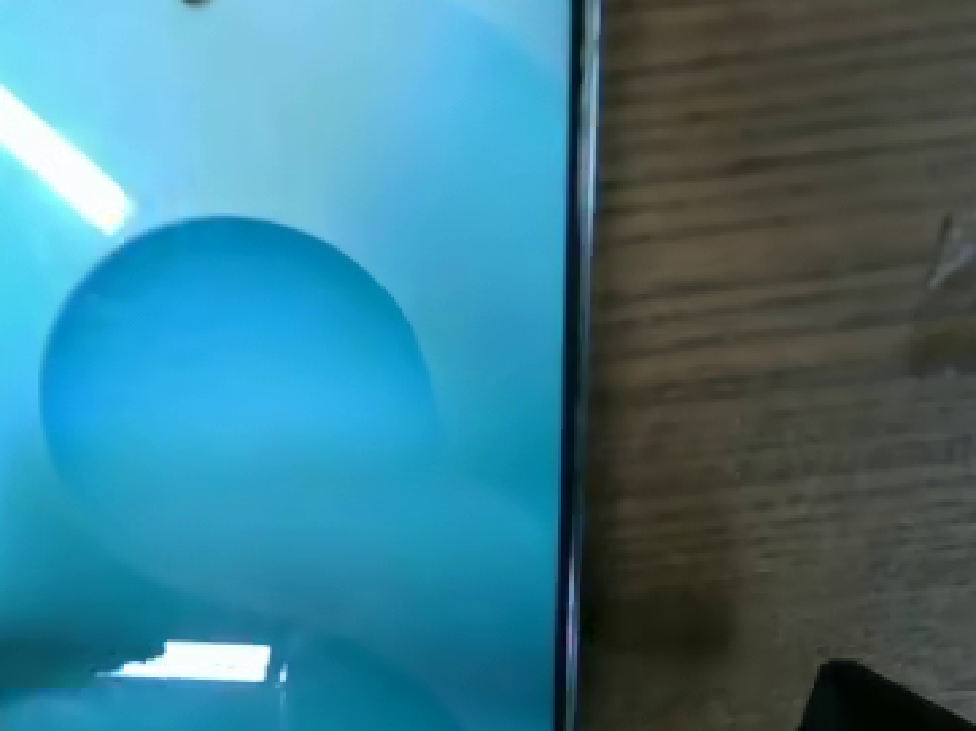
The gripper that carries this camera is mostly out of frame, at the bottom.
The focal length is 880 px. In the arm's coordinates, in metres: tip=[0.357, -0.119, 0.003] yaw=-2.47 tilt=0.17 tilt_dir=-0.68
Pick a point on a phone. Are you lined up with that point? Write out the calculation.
Phone: at (217, 138)
Spot straight below the gripper: (379, 672)
Offset right in the picture ≈ -0.016 m
Offset up in the picture ≈ 0.060 m
Picture right, in the arm's axes = (cos(yaw), sin(yaw)) = (cos(-2.47), sin(-2.47)) = (-0.783, -0.622)
Picture up, in the arm's axes = (-sin(yaw), cos(yaw)) = (0.622, -0.783)
Move = offset right × picture right + offset up × picture up = -0.016 × (-0.783, -0.622) + 0.060 × (0.622, -0.783) = (0.050, -0.037) m
Target = tip + move = (0.357, -0.119) + (0.050, -0.037) = (0.407, -0.156) m
Distance to move = √(0.050² + (-0.037)²) = 0.062 m
Lined up (within 0.02 m)? 0.062 ≥ 0.02, so no
